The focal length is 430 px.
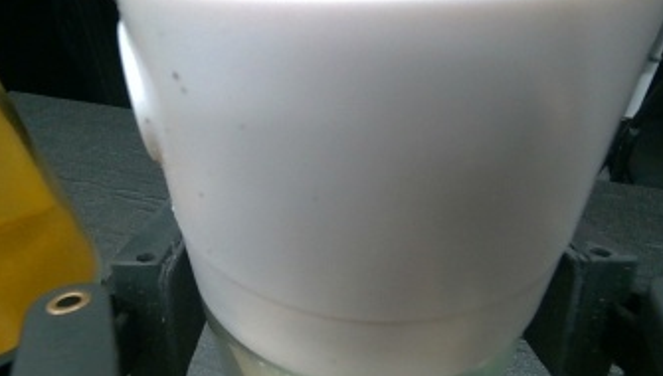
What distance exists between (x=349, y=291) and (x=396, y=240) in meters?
0.010

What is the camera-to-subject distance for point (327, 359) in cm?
6.3

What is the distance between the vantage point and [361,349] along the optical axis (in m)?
0.061

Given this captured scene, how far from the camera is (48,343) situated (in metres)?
0.055

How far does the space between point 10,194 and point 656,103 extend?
4.222 ft

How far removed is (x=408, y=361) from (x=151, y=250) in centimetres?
4.5

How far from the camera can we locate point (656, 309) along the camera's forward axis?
0.214ft

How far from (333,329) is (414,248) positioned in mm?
18

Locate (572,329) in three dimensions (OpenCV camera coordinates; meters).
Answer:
(0.041, 0.024, 0.076)

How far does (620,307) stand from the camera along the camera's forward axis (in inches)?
2.92

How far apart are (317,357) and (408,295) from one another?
0.73 inches

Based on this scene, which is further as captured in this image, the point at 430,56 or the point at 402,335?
the point at 402,335

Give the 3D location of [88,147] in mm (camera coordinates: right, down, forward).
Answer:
(-298, -50, 509)

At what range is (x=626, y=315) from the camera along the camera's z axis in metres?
0.073

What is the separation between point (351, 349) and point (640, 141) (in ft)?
4.257

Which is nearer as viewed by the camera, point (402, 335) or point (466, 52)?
point (466, 52)

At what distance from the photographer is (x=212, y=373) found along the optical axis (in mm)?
325

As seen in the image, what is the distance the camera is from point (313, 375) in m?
0.067

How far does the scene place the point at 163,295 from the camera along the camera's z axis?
0.070 m

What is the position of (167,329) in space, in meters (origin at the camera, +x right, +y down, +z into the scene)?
(-0.028, 0.024, 0.071)
